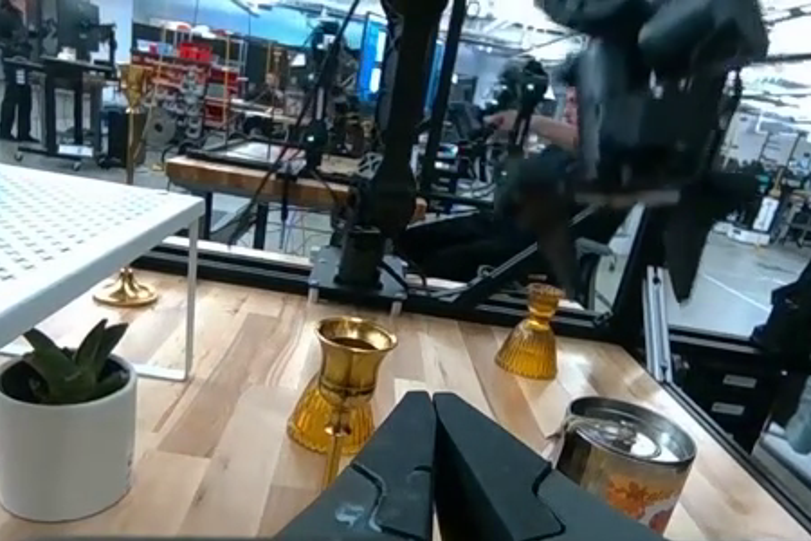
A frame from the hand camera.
Is the potted plant's pixel column index in the image higher than the lid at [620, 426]'s?
no
To guide a person at the camera from the lid to the potted plant, do I say go left or right?
left
